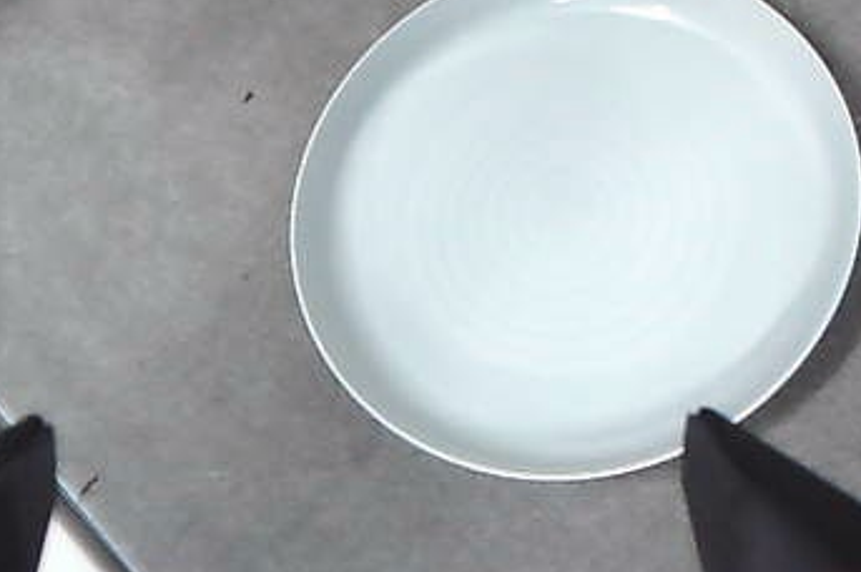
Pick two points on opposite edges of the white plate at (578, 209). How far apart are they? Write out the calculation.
Actual size ≈ 18.5 cm
Opposite edges: (321, 357), (829, 72)
Apparent size = √((829 − 321)² + (357 − 72)²) = 582 px
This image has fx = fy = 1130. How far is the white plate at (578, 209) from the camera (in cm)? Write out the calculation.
Distance from the camera = focal length × actual size / apparent size = 1130 × 18.5 / 582 = 35.9 cm
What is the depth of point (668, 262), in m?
0.361
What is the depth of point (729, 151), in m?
0.368
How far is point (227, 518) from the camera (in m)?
0.382
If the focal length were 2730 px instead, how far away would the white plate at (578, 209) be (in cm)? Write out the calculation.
Distance from the camera = focal length × actual size / apparent size = 2730 × 18.5 / 582 = 86.8 cm
